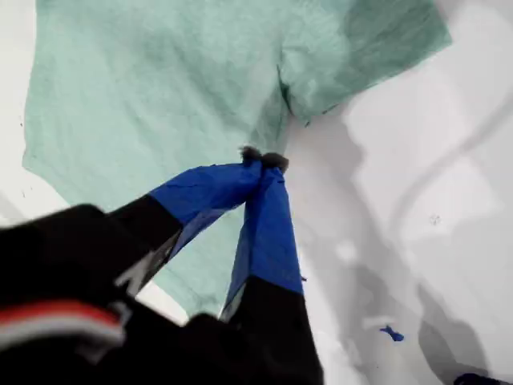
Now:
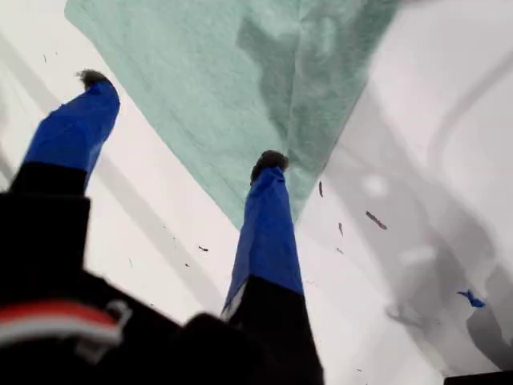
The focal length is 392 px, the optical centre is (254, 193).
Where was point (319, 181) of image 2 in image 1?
hidden
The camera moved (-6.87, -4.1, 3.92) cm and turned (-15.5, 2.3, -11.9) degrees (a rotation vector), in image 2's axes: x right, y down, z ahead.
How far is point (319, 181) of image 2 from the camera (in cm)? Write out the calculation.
In image 1: hidden, so can't triangulate
Estimated depth ≈ 26.5 cm
